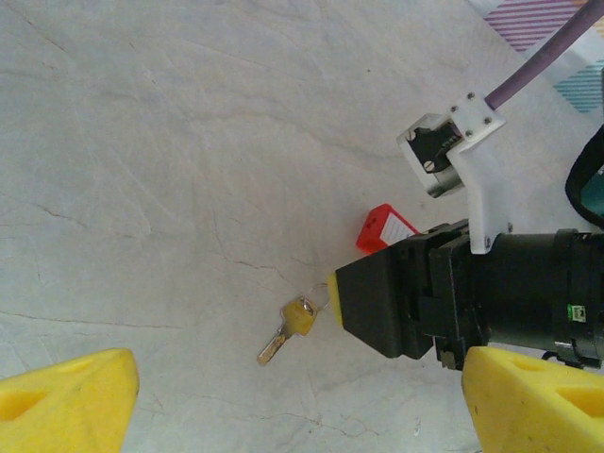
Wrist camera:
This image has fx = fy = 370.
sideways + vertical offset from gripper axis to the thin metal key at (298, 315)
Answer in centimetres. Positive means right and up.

[0.1, -9.0]

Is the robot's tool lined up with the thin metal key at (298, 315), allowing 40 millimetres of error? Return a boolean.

false

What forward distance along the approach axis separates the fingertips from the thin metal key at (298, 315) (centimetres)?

13.1

